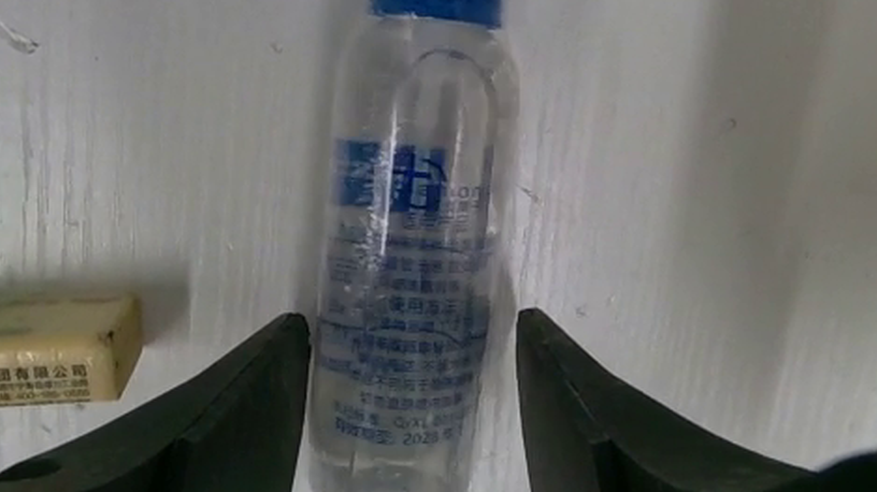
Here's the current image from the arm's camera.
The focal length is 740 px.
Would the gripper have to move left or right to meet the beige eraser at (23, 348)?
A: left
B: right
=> A
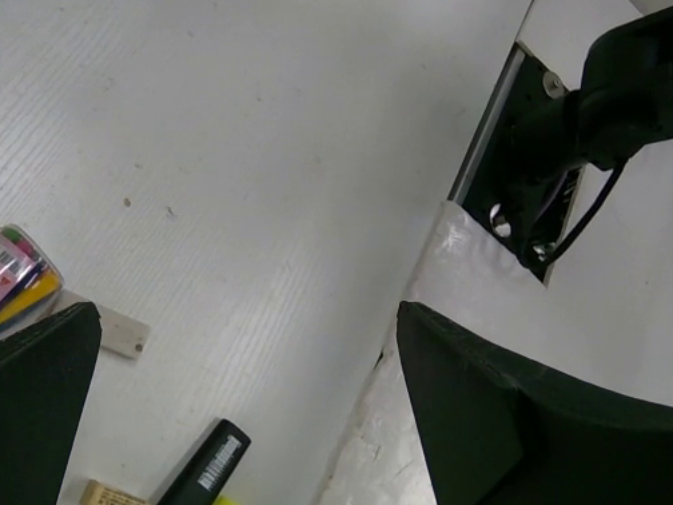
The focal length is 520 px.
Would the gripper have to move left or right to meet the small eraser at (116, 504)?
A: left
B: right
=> A
